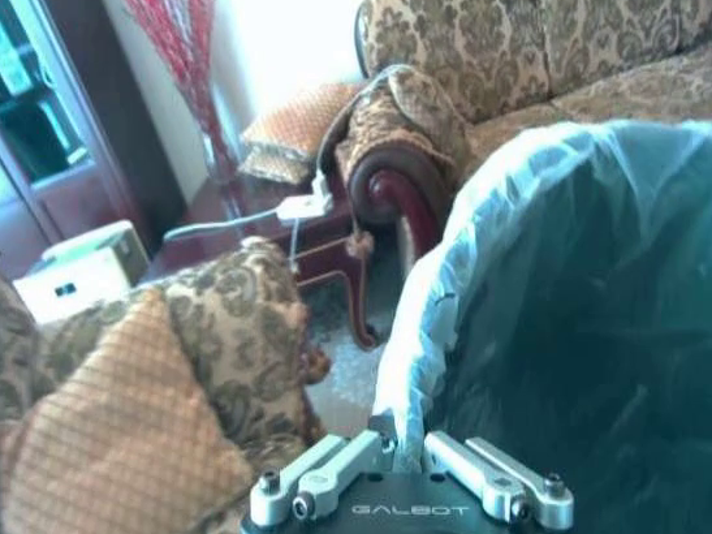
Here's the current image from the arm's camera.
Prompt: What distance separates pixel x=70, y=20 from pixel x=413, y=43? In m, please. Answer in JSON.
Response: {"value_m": 1.42}

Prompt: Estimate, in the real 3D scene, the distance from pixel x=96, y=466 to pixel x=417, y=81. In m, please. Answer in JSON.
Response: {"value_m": 1.18}

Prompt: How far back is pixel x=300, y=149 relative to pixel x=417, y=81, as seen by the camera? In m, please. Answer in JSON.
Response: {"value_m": 0.27}

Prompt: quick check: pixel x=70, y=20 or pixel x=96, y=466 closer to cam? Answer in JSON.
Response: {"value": "pixel x=96, y=466"}

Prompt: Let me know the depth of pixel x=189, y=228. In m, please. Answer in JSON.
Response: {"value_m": 1.79}

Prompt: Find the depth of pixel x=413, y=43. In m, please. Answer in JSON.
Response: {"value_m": 1.76}

